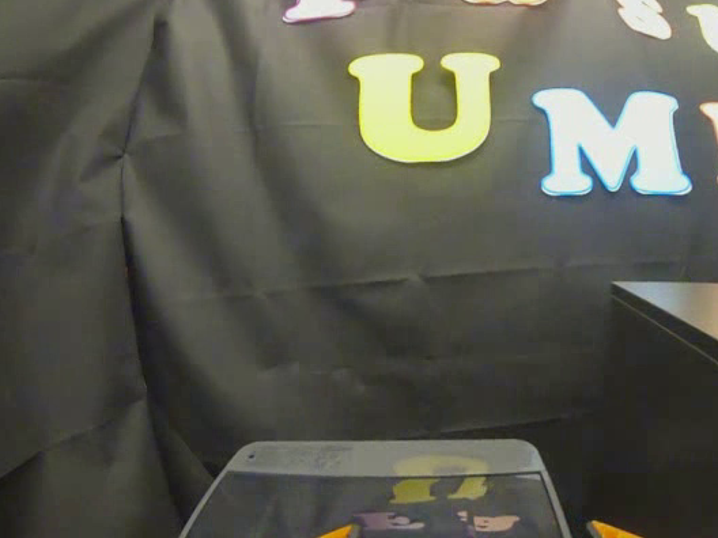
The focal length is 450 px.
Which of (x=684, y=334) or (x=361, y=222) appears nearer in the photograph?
(x=684, y=334)

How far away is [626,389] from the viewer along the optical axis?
0.35m

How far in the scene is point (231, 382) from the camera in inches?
33.51

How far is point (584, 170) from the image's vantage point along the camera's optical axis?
2.721 feet

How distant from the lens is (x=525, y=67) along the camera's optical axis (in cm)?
85.0

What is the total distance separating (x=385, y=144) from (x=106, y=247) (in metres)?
0.59

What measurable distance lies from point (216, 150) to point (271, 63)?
0.24 m

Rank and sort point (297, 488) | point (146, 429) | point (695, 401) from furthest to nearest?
point (146, 429)
point (297, 488)
point (695, 401)

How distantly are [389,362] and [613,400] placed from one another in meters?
0.53

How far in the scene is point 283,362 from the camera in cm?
87.4

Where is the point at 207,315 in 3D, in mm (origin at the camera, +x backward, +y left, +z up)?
(-853, 306, -92)

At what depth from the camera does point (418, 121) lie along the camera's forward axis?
872 millimetres

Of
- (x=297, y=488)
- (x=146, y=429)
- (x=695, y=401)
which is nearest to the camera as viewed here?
(x=695, y=401)

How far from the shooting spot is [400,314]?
34.06 inches

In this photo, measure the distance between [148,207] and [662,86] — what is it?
1164 mm

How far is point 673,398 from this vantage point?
0.858 feet

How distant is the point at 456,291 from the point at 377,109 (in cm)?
46.5

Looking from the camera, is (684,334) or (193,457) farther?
(193,457)

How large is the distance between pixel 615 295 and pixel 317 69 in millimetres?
801

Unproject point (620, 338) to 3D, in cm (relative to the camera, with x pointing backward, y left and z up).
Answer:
(-37.5, -25.3, -7.2)

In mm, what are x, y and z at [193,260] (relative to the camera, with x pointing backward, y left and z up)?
(-855, 333, 33)

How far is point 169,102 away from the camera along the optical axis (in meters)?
0.83
